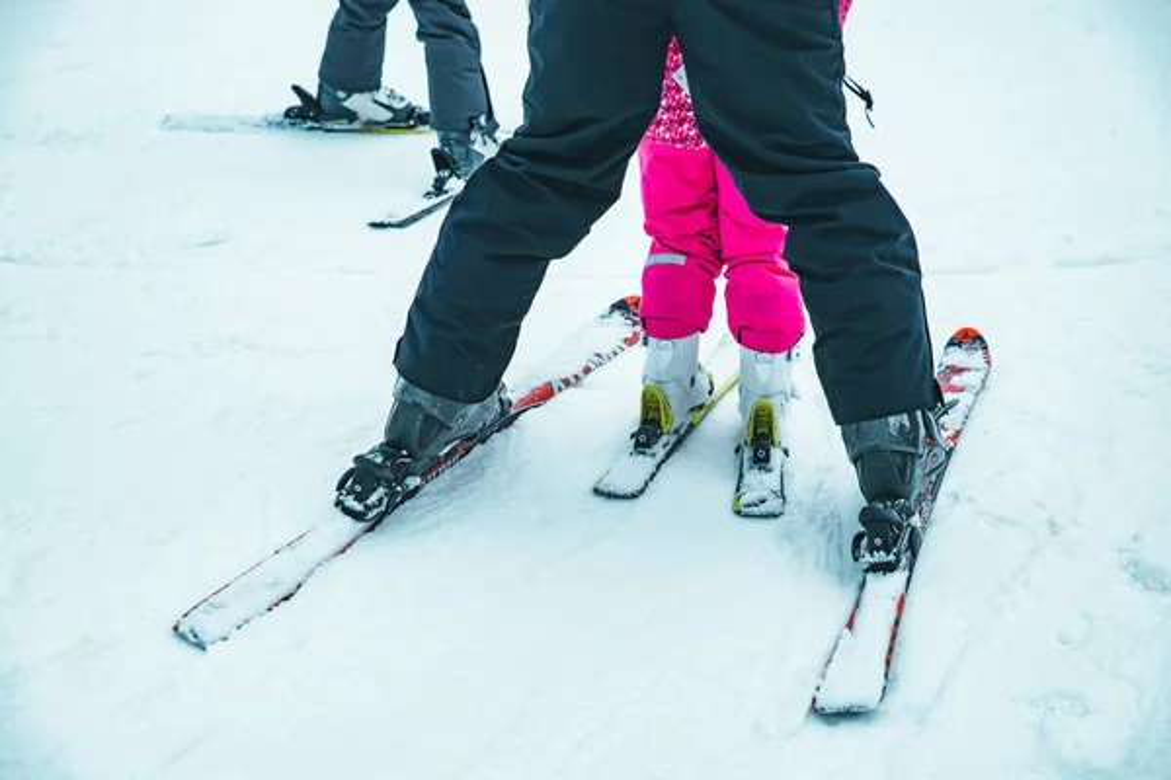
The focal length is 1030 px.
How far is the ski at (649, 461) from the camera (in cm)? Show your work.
Edges: (736, 348), (607, 497)
Actual size ≈ 37.8 cm
Apparent size = √((736 - 607)² + (497 - 348)²) = 197 px
Distance from the camera = focal length × actual size / apparent size = 1030 × 37.8 / 197 = 197.6 cm
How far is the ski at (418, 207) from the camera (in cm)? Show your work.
Edges: (375, 229), (464, 181)
Actual size ≈ 36.1 cm
Apparent size = √((464 - 375)² + (229 - 181)²) = 101 px
Distance from the camera = focal length × actual size / apparent size = 1030 × 36.1 / 101 = 368.1 cm
